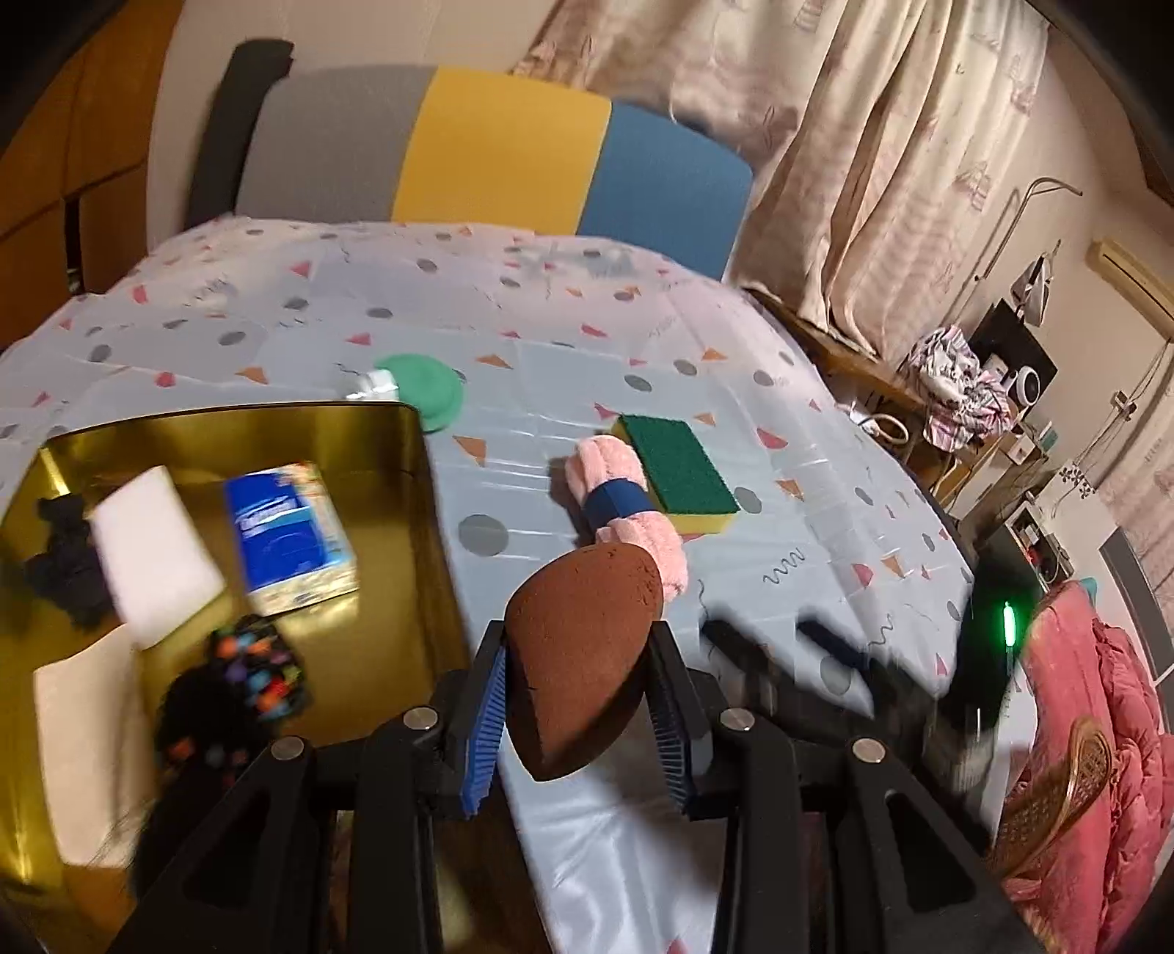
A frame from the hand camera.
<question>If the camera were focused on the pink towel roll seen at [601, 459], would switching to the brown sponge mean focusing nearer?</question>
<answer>yes</answer>
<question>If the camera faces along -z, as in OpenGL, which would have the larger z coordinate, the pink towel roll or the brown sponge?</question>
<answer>the brown sponge</answer>
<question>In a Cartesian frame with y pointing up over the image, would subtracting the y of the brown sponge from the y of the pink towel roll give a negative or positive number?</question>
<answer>positive</answer>
